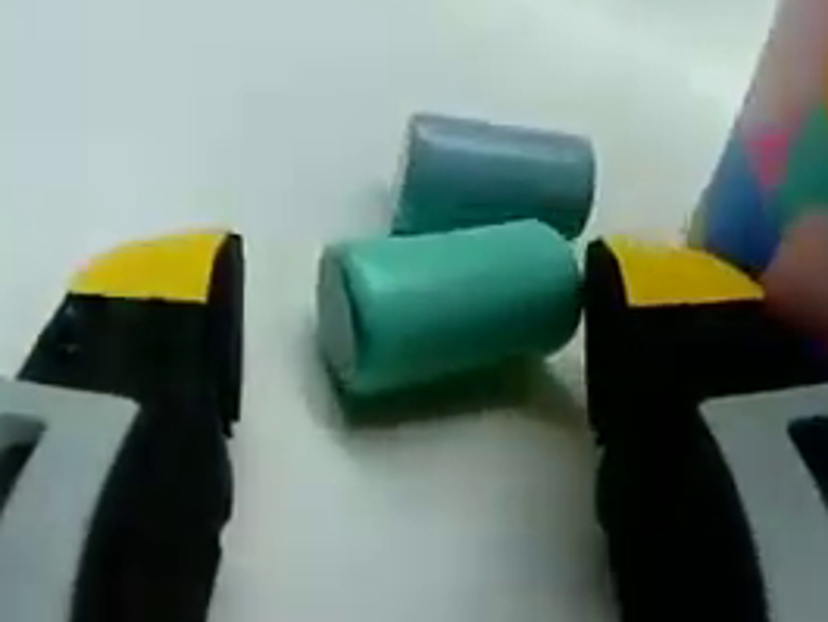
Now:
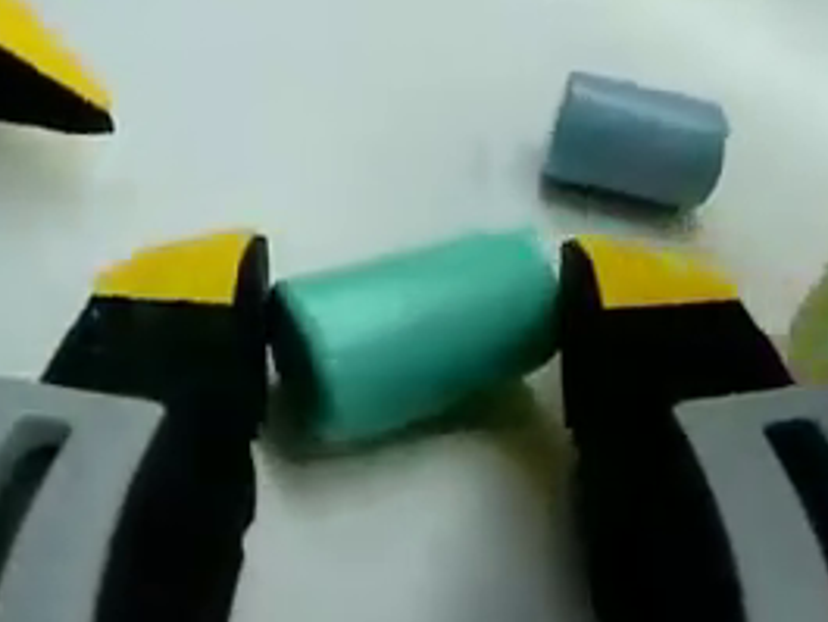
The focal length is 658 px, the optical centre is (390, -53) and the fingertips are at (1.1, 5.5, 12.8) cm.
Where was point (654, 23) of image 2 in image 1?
[491, 8]
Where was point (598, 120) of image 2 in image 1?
[452, 160]
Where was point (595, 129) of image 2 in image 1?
[449, 167]
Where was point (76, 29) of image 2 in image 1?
out of view
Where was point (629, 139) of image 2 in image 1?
[487, 174]
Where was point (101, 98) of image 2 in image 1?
out of view
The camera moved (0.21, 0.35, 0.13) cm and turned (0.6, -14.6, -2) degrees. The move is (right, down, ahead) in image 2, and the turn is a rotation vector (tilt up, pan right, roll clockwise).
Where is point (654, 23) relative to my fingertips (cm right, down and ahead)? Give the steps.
Same point in image 1: (491, 8)
Lens distortion: too large to triangulate
Depth ~ 27.9 cm
Right of the camera ~ 11.9 cm
Down from the camera ~ 3.4 cm
From the fingertips = (right, down, depth) - fingertips = (11.9, 3.4, 27.9) - (1.1, 5.5, 12.8) = (10.8, -2.1, 15.1) cm
If I closed now, would that point be between the fingertips? no
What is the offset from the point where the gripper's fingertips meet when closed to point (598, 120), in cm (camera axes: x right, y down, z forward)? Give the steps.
Same point in image 1: (452, 160)
Lens distortion: too large to triangulate
Depth ~ 15.4 cm
Right of the camera ~ 5.2 cm
Down from the camera ~ 4.3 cm
From the fingertips = (right, down, depth) - fingertips = (5.2, 4.3, 15.4) - (1.1, 5.5, 12.8) = (4.1, -1.2, 2.6) cm
If I closed now, would that point be between the fingertips? no
